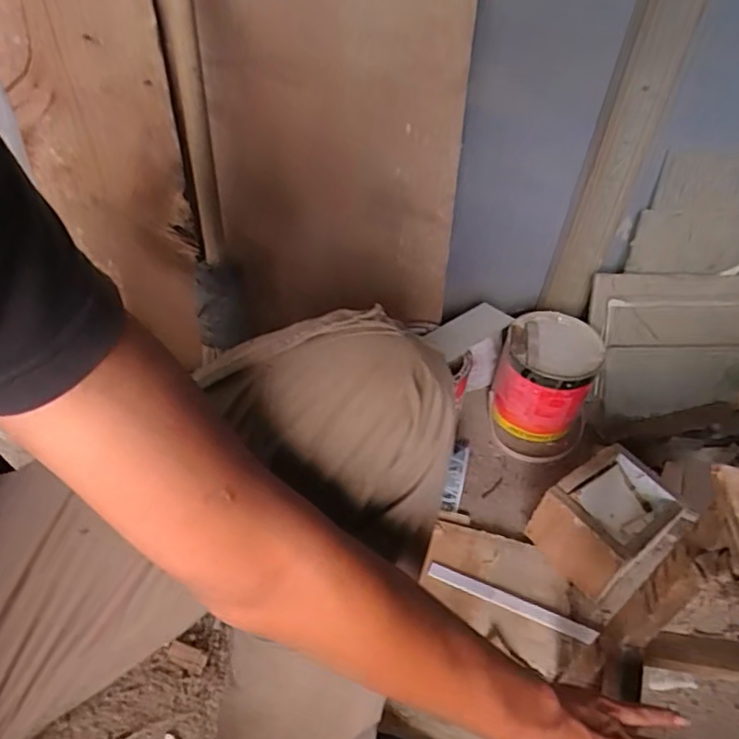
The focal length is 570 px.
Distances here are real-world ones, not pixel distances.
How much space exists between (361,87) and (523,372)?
1.494 ft

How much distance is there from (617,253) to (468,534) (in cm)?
60.0

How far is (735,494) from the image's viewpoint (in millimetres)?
365

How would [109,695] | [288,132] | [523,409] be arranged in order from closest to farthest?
[109,695]
[288,132]
[523,409]

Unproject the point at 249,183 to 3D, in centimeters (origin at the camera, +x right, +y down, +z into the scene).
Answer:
(-17.1, -26.4, 81.4)

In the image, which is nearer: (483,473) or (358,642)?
(358,642)

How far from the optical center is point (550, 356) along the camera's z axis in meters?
0.884

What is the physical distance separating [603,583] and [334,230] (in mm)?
606

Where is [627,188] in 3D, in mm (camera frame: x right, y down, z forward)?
(416, -293, 924)

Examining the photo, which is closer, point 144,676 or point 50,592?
point 50,592

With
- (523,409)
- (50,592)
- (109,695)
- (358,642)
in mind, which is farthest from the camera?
(523,409)

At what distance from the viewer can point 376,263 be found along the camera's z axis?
0.866m

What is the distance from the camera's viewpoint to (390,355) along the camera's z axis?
354mm

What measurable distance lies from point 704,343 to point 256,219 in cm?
75.7

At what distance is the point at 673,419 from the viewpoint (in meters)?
0.950

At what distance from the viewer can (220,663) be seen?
0.692m

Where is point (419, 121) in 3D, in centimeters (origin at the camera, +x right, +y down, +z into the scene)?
(6.5, -31.9, 73.9)

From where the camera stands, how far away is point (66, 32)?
0.633 metres

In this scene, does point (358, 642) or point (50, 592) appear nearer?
point (358, 642)

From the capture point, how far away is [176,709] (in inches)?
25.91

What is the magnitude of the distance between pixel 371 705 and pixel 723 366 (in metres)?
0.814

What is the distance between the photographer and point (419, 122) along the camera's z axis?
0.740 metres

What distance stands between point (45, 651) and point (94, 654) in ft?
0.091
